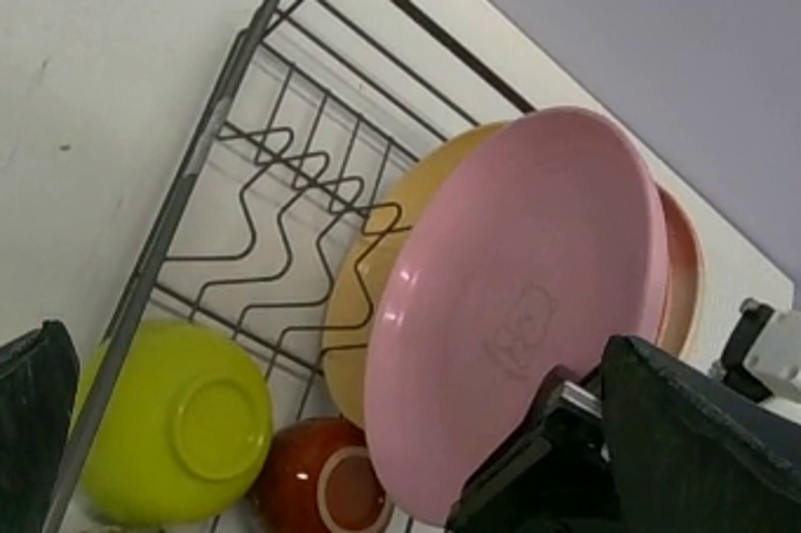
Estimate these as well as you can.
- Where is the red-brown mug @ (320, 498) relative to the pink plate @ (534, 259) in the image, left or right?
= left
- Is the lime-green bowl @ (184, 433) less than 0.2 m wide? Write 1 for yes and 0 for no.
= 1
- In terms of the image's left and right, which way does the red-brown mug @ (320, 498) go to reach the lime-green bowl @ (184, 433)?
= left
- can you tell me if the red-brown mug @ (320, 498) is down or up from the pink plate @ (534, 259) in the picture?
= down
